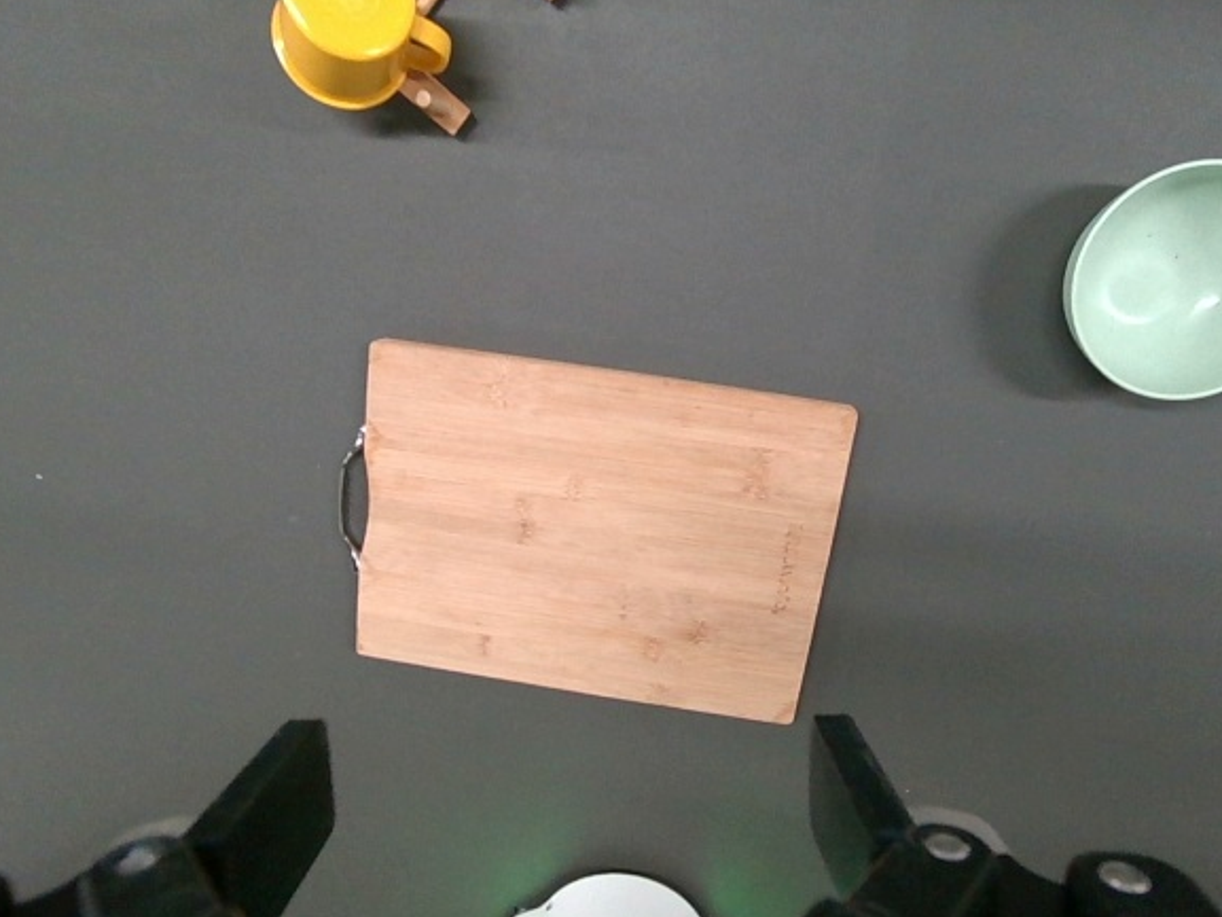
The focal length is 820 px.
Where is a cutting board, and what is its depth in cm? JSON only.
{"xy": [602, 558], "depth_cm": 57.9}
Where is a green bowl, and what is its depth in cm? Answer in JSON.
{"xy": [1184, 280], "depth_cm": 50.6}
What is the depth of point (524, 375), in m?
0.551
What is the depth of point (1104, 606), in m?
0.573
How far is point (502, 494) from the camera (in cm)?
57.4
